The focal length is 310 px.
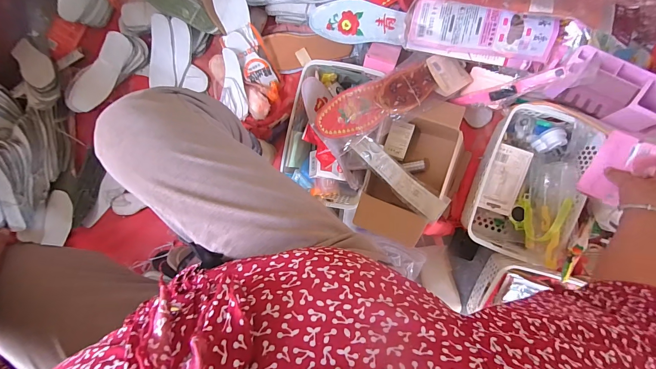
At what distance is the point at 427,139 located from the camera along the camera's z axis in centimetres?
71.3

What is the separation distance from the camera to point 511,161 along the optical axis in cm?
64.6

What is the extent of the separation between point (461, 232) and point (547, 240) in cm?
16.6

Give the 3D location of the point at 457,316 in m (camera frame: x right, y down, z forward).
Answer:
(0.099, 0.101, 0.235)

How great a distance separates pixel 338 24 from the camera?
2.165ft

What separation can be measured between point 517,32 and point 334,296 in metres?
0.646

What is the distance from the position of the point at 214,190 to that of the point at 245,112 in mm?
484

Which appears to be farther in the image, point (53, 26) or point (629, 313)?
point (53, 26)

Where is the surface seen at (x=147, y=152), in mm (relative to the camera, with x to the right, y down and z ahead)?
(-177, -31, 304)

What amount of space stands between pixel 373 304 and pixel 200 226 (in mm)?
209

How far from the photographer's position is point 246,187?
0.334 meters

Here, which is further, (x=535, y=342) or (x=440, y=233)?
(x=440, y=233)

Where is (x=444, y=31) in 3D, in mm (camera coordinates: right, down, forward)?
(239, -314, 633)

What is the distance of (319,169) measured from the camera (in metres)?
0.636

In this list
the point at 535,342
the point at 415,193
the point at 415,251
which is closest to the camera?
the point at 535,342

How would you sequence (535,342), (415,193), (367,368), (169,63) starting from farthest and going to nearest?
(169,63) > (415,193) > (535,342) > (367,368)

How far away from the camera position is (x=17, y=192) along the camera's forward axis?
2.573 ft

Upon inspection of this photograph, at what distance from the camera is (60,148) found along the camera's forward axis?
804mm

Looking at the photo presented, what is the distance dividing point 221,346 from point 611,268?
0.421m

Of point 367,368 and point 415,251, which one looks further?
point 415,251

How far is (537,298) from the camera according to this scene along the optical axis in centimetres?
29.8

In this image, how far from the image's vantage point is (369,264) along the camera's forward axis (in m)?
0.249

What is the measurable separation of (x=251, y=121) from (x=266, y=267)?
581 mm
